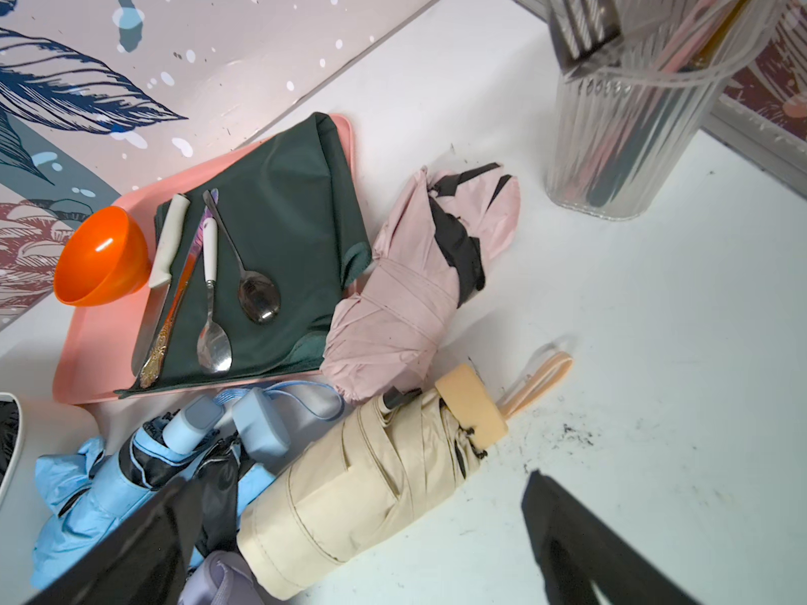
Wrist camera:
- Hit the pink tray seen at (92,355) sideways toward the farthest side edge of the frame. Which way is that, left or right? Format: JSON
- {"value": "right"}
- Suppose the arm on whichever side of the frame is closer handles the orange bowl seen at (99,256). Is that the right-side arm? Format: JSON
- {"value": "no"}
